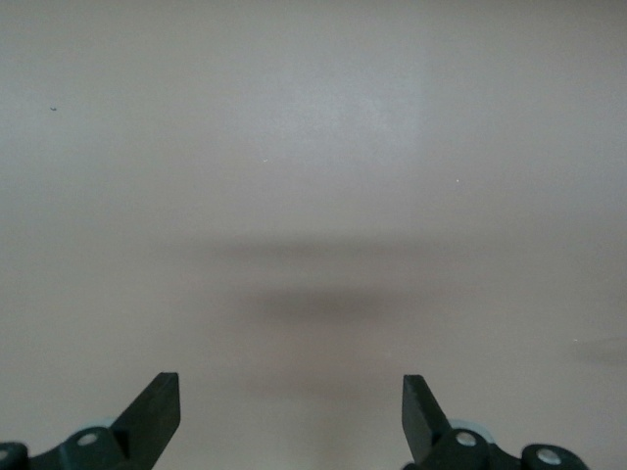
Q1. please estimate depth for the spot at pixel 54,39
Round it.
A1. Looks like 53 cm.

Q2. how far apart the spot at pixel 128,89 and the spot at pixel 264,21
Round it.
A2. Roughly 21 cm in a straight line.

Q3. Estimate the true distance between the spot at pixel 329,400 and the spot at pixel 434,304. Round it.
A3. They're about 23 cm apart.

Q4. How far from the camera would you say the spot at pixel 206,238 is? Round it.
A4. 57 cm or so.

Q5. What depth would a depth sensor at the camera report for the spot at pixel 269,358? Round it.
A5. Approximately 60 cm.

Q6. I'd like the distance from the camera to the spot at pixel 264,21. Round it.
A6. Its depth is about 51 cm.

